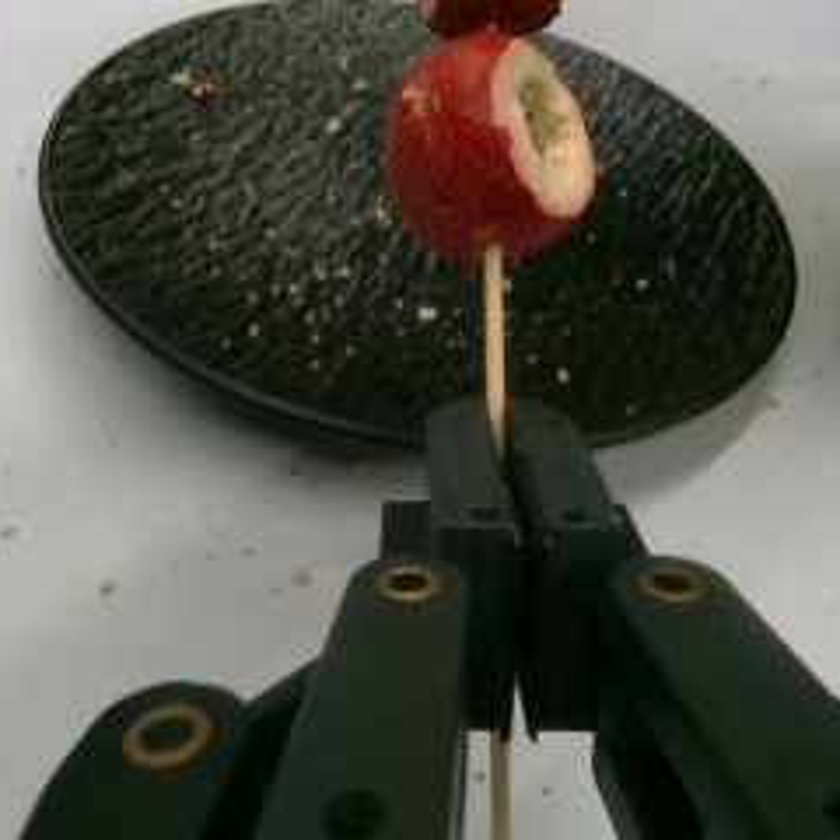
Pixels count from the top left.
**How should the thin wooden skewer near column 491, row 253 be displaced, using the camera's left/right, up/down and forward/back directions, so that it sits where the black textured plate near column 222, row 218 is?
a: right 6.1 cm / up 3.2 cm / forward 10.3 cm b: right 6.1 cm / down 3.2 cm / forward 10.3 cm c: left 6.1 cm / up 3.2 cm / forward 10.3 cm d: left 6.1 cm / down 3.2 cm / forward 10.3 cm**
c

**Is the black textured plate near column 222, row 218 sitting left or right of the fruit near column 491, row 166 in the photo?
a: right b: left**
b

**So to get the black textured plate near column 222, row 218 to the fruit near column 491, row 166, are we moving it closer to the camera or farther from the camera?
a: farther b: closer**
b

**Is the fruit near column 491, row 166 narrow enough for gripper fingers that max out at 1 cm?
a: Yes b: No**
b

